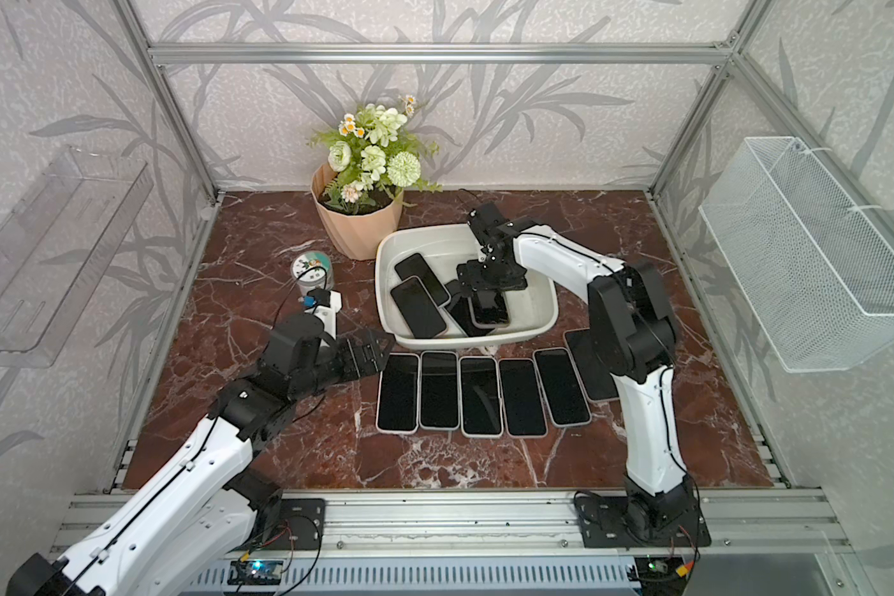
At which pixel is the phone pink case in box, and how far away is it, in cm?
(517, 380), 89.6 cm
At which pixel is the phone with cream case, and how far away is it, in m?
(477, 371), 0.929 m
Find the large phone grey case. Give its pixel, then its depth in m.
(559, 381), 0.896 m
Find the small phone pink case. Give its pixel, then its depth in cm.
(497, 320), 94.9 cm
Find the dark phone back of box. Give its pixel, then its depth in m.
(415, 265), 1.074 m
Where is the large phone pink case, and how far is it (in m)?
(422, 318), 0.966 m
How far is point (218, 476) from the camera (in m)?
0.508
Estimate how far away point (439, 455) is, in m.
0.818
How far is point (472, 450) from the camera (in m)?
0.826
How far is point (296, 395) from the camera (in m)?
0.626
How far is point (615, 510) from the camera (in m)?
0.752
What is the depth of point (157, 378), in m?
0.926
